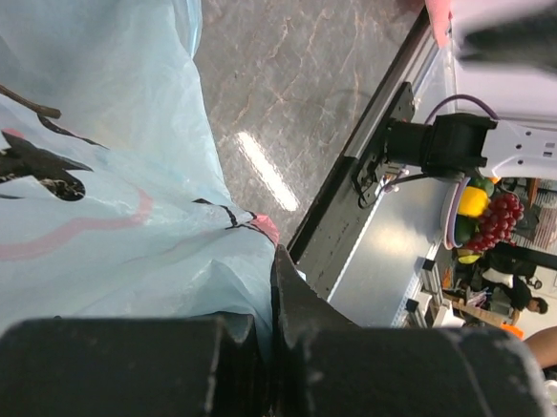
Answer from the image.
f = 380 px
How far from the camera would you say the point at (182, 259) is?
9.8 centimeters
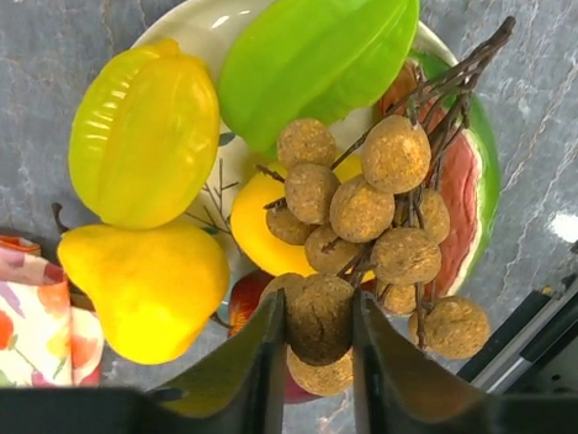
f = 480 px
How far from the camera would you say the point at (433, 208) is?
17.7 centimeters
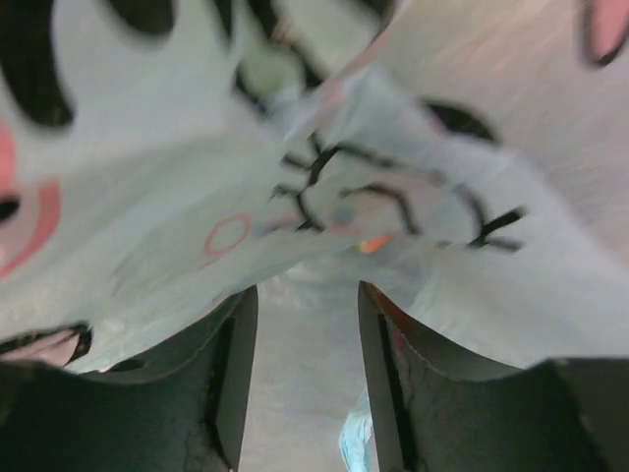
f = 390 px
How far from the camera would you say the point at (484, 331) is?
20.6 centimeters
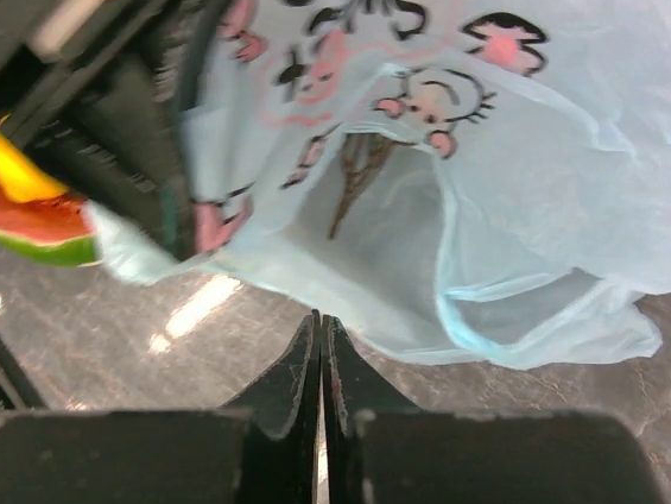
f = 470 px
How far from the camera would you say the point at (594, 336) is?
29.3 centimeters
